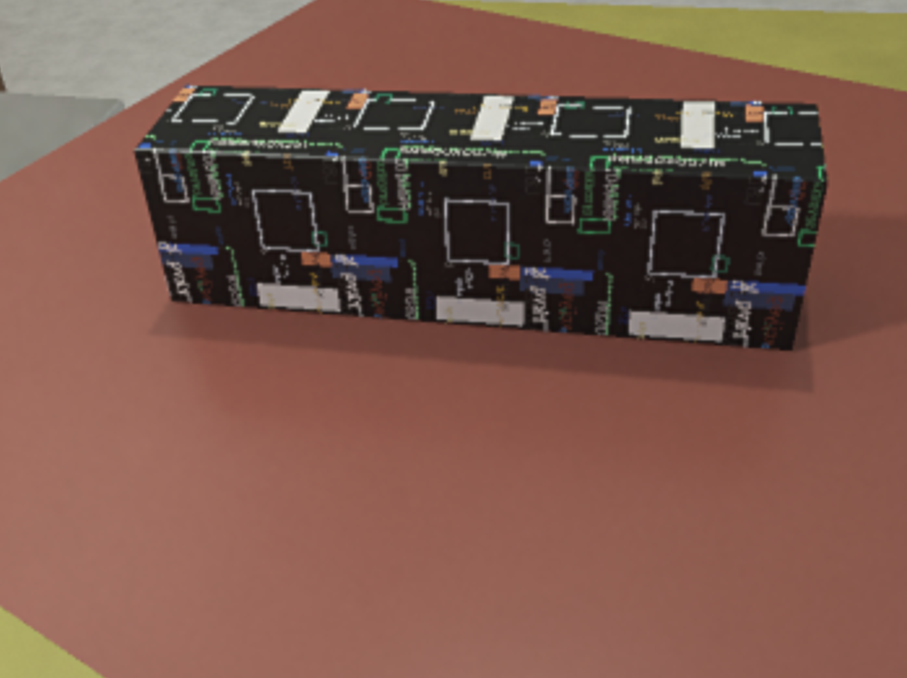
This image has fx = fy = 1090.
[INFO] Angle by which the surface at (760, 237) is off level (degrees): 90
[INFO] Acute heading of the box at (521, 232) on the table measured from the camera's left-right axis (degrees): 10
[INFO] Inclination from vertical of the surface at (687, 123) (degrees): 90
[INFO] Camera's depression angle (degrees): 38
